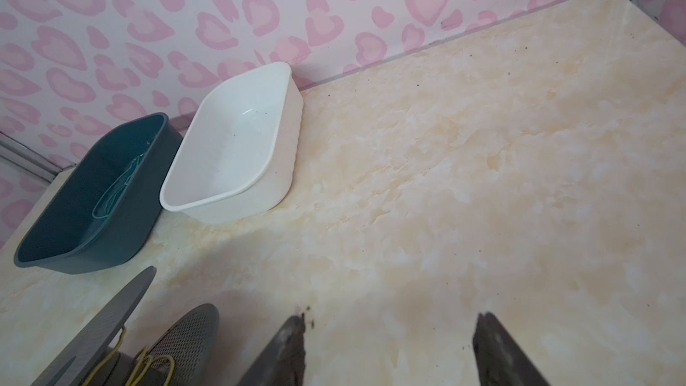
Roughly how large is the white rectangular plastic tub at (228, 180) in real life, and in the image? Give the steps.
True size: about 25.2 cm
Opposite edges: (209, 223), (281, 62)
Size in pixels = sqrt((281 - 209)^2 + (223 - 62)^2) = 176 px
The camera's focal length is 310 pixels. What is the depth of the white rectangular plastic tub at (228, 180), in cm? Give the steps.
Distance = focal length * true size / size in pixels = 310 * 25.2 / 176 = 44.4 cm
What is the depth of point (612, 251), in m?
0.254
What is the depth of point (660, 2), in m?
0.442
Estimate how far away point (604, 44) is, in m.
0.389
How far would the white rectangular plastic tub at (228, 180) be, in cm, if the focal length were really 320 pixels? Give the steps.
Distance = focal length * true size / size in pixels = 320 * 25.2 / 176 = 45.8 cm
